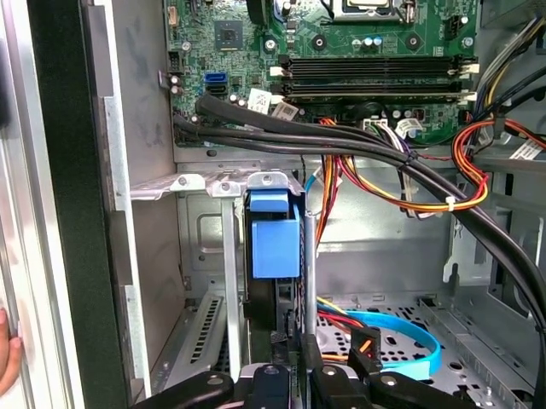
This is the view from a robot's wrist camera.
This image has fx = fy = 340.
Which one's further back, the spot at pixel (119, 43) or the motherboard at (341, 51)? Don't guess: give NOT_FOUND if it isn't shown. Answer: the motherboard at (341, 51)
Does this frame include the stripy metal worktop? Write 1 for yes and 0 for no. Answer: 0
